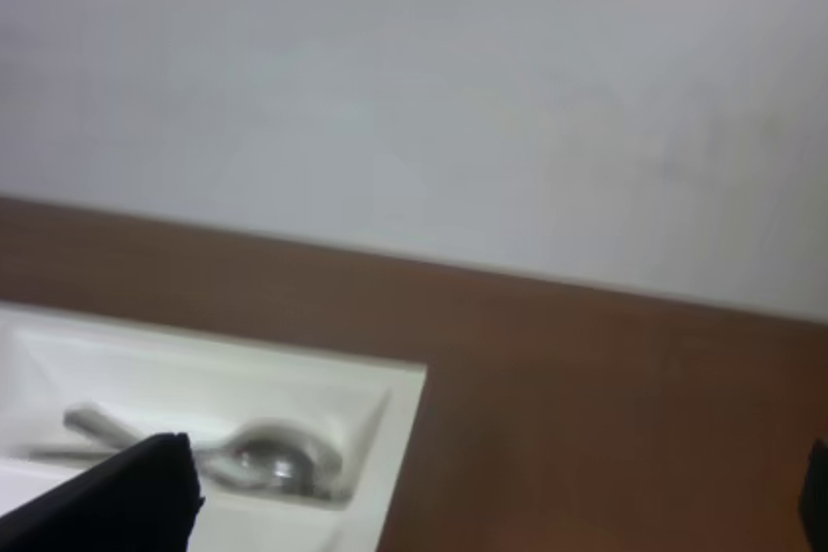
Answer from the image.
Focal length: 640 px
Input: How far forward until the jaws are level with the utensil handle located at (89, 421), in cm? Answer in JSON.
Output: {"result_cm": 23.3}
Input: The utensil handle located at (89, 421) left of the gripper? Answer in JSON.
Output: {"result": true}
